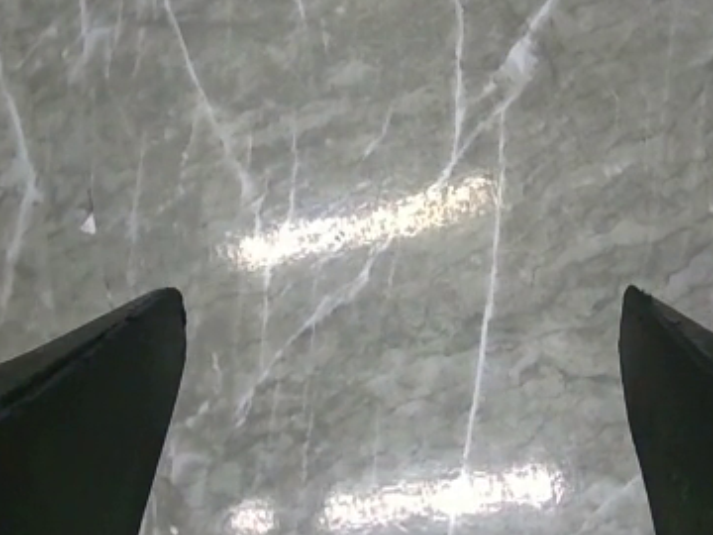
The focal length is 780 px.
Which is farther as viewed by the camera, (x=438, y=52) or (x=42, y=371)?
(x=438, y=52)

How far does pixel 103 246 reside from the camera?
40.7 cm

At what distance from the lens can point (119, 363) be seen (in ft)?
0.410

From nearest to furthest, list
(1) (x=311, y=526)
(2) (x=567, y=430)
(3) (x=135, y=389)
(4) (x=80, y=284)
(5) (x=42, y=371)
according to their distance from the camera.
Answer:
(5) (x=42, y=371) < (3) (x=135, y=389) < (2) (x=567, y=430) < (1) (x=311, y=526) < (4) (x=80, y=284)

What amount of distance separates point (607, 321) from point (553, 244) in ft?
0.127

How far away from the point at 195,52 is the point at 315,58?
0.064 m

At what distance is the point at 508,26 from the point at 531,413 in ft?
0.540

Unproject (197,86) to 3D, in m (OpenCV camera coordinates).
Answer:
(-0.077, -0.088, 0.380)

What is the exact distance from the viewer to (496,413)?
33.8cm

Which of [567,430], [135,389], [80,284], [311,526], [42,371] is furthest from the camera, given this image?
[80,284]

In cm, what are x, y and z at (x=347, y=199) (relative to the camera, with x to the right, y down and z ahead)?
(-0.4, -3.1, 35.5)

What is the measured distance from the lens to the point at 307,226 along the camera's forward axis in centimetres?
36.4

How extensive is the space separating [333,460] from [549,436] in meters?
0.101

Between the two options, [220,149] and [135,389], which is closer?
[135,389]

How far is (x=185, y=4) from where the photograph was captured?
1.243 ft

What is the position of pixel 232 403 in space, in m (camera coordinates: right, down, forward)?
(-0.059, 0.065, 0.386)

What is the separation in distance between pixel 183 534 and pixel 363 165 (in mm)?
205

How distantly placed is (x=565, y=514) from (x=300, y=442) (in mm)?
125

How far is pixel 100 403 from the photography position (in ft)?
0.386

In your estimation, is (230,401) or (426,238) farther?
(230,401)

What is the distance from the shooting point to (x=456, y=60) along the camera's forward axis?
331mm

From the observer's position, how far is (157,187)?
393mm

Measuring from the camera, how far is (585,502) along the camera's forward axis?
12.83 inches
